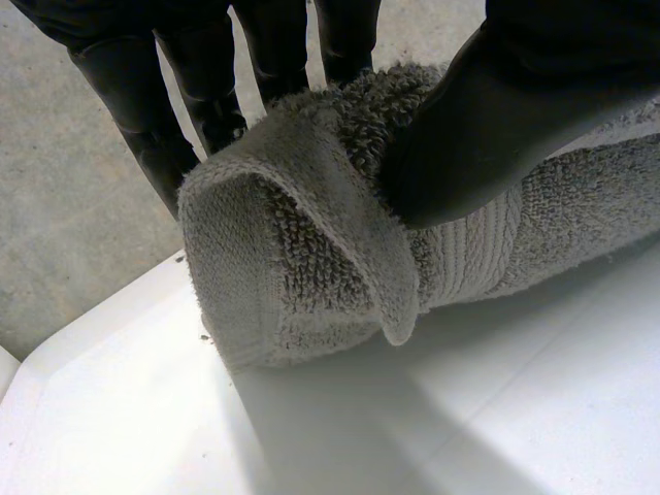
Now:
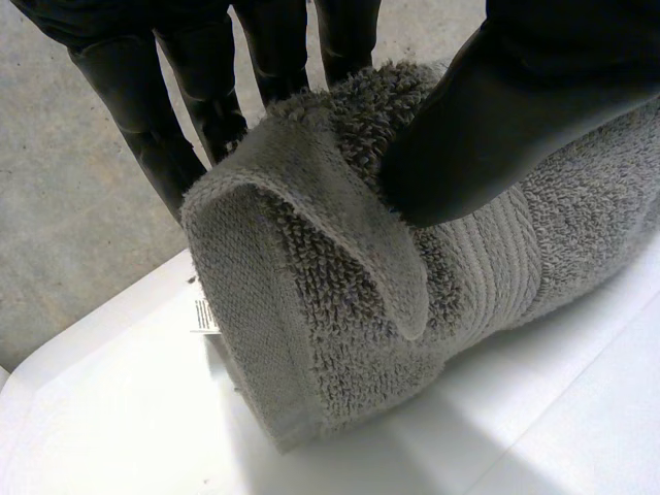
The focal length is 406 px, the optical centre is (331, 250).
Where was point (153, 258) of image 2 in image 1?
[156, 253]
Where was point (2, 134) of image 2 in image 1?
[14, 135]
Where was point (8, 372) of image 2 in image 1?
[19, 361]
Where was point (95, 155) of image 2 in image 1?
[102, 154]
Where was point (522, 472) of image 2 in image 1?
[471, 443]
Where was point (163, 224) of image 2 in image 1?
[166, 221]
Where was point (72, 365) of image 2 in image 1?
[80, 354]
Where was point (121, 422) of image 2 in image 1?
[127, 405]
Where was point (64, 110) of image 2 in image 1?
[72, 112]
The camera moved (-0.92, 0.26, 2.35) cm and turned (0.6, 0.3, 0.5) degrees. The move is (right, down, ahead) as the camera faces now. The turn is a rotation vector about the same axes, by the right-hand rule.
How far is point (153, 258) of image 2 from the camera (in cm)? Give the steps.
In image 1: (156, 253)
Lens distortion: small
Corrected for the turn = (156, 253) rotated by (-0.6, -0.3, -0.5) degrees = (153, 259)
Disparity in y = 259 - 258 = 1 px, too small to triangulate
Depth by eye ≈ 59.6 cm
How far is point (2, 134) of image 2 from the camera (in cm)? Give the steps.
In image 1: (14, 135)
Lens distortion: small
Corrected for the turn = (14, 135) rotated by (-0.6, -0.3, -0.5) degrees = (11, 142)
Disparity in x = 11 - 2 = 9 px, too small to triangulate
Depth by eye ≈ 48.6 cm
